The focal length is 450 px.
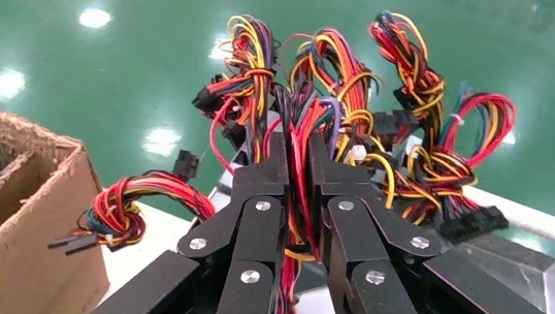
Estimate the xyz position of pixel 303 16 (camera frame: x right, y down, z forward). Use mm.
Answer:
(159, -865, 2737)

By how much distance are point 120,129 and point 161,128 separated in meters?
0.17

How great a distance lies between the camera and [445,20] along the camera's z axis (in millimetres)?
2933

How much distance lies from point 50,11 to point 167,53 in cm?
72.6

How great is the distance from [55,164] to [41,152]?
2.0 centimetres

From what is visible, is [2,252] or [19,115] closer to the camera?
[2,252]

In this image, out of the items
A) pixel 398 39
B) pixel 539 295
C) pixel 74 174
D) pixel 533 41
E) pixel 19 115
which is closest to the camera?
pixel 398 39

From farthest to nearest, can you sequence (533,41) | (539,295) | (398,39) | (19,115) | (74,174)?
(533,41) > (19,115) > (539,295) > (74,174) > (398,39)

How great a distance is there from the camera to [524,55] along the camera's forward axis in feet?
8.90

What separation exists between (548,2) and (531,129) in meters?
1.59

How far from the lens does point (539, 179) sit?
1972 millimetres

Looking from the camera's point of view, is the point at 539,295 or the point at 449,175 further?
the point at 539,295

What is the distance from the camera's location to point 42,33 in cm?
220.9

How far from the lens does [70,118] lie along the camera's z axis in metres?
1.83

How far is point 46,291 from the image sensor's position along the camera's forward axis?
0.48 metres

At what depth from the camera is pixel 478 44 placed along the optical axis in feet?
9.01

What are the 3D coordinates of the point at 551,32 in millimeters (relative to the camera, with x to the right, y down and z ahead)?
(1788, -814, 2933)

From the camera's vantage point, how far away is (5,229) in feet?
1.29

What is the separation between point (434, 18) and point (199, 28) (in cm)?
155.1

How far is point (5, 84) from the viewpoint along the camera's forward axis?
1916 mm

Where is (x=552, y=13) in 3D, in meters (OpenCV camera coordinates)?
(1.913, -0.997, 3.121)

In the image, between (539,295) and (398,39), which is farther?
(539,295)

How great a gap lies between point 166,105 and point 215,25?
0.76 meters
